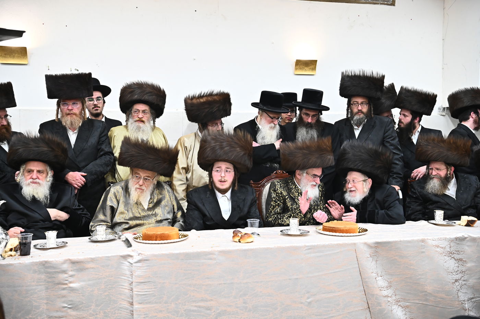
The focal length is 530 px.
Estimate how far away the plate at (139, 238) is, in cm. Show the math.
Edge pixels: (133, 239), (188, 237)
Actual size ≈ 33.4 cm
Size in the image = sqrt((188 - 133)^2 + (239 - 237)^2) = 55 px
Depth = focal length * actual size / size in the image = 530 * 33.4 / 55 = 321.9 cm
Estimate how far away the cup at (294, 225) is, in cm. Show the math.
Edge pixels: (294, 217), (294, 234)
Actual size ≈ 9.3 cm
Size in the image = 234 - 217 = 17 px
Depth = focal length * actual size / size in the image = 530 * 9.3 / 17 = 289.9 cm
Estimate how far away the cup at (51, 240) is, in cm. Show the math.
Edge pixels: (50, 230), (50, 247)
Actual size ≈ 9.3 cm
Size in the image = 247 - 230 = 17 px
Depth = focal length * actual size / size in the image = 530 * 9.3 / 17 = 289.9 cm
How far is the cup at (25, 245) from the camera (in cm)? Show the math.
Edge pixels: (24, 233), (24, 255)
Actual size ≈ 10.5 cm
Size in the image = 255 - 233 = 22 px
Depth = focal length * actual size / size in the image = 530 * 10.5 / 22 = 253.0 cm
